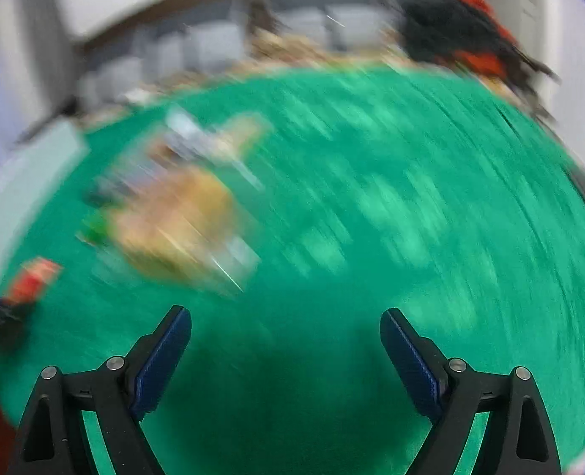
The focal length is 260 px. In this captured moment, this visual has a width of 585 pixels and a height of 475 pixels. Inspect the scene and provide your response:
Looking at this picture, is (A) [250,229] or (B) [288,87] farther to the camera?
(B) [288,87]

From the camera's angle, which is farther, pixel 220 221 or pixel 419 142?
pixel 419 142

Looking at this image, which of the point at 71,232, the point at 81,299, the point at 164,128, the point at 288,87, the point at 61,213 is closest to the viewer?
the point at 81,299

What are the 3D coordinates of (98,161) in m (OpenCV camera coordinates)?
(-0.289, -0.115, 0.299)

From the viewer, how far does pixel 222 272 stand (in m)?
0.162

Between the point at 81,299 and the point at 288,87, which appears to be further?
the point at 288,87

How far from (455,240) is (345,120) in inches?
7.51

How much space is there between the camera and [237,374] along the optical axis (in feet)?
0.399

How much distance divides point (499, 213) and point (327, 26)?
1218mm

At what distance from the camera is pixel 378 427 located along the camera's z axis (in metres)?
0.098

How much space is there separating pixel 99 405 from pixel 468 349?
0.169 metres

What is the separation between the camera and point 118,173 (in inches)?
10.31

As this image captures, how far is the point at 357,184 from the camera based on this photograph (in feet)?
0.667

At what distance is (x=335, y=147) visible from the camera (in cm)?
24.2

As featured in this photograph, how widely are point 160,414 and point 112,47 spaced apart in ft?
5.568

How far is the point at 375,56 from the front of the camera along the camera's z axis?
0.838 m

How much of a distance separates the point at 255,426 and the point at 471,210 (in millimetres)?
215

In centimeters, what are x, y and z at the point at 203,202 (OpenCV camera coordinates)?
(-7.4, -2.9, 20.6)

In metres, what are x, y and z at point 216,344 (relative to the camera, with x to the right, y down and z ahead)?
(-0.042, 0.060, 0.132)

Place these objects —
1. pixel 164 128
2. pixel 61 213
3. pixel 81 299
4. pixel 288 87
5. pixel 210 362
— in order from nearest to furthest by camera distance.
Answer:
pixel 210 362 < pixel 81 299 < pixel 61 213 < pixel 164 128 < pixel 288 87

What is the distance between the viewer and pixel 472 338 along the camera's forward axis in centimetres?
11.8

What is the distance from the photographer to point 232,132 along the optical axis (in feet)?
0.930

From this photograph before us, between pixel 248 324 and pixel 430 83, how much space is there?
52.1 centimetres
